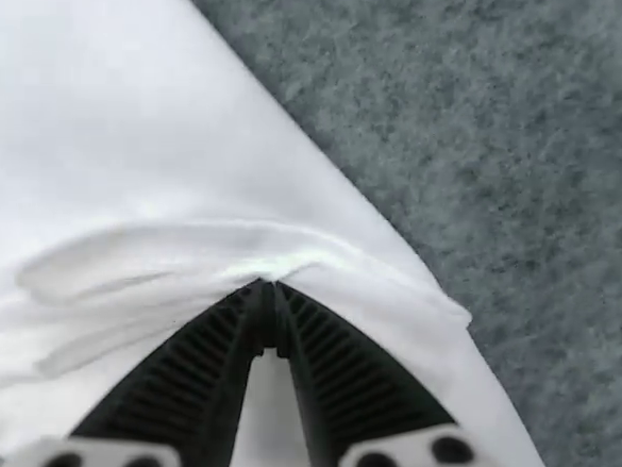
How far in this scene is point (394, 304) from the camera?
0.13m

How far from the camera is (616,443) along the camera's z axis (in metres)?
0.17

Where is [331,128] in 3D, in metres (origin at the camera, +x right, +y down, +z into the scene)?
(0.005, -0.025, 0.114)

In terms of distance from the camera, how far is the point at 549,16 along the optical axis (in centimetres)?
11.3

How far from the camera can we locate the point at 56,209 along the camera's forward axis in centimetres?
10.9

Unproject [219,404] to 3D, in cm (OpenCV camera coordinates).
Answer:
(-1.7, 3.2, 9.0)

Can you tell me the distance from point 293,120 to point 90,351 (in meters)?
0.08

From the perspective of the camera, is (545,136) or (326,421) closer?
(326,421)

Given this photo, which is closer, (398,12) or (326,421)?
(326,421)

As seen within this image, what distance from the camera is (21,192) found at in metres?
0.11

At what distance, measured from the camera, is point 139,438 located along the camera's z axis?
8.0 cm

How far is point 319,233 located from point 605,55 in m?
0.08

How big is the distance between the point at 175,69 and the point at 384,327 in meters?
0.08

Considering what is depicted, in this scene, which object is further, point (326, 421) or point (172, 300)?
point (172, 300)

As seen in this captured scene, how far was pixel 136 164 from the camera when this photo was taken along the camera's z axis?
10.8cm

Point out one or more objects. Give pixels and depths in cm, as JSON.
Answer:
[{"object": "white shirt", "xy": [111, 162], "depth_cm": 10.8}]

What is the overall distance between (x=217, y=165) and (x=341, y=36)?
4.0cm

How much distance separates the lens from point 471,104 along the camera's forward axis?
0.12 m
